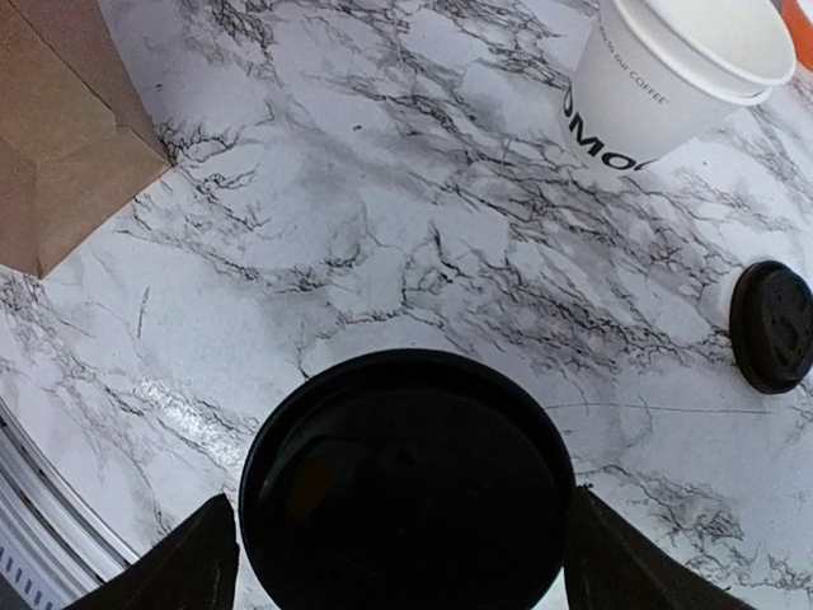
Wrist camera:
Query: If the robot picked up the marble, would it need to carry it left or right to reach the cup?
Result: right
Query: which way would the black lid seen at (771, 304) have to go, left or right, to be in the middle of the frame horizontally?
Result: left
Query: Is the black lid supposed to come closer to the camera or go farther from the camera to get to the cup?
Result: closer
